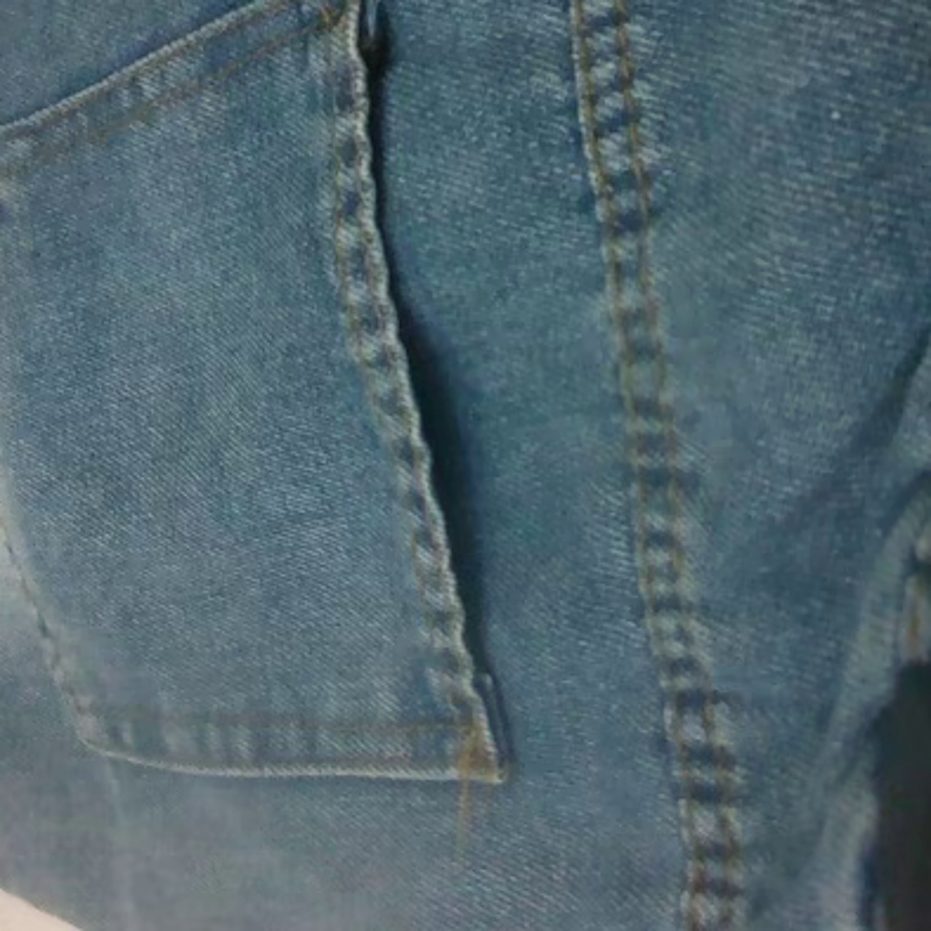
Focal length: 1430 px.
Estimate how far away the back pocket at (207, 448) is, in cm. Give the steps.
Real span ≈ 12.2 cm
Edge pixels: (136, 63), (267, 774)
Span in pixels = √((267 − 136)² + (774 − 63)²) = 723 px
Distance from the camera = focal length × real span / span in pixels = 1430 × 12.2 / 723 = 24.1 cm
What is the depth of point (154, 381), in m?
0.249
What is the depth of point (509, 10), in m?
0.184
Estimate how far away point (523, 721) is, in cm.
20.8
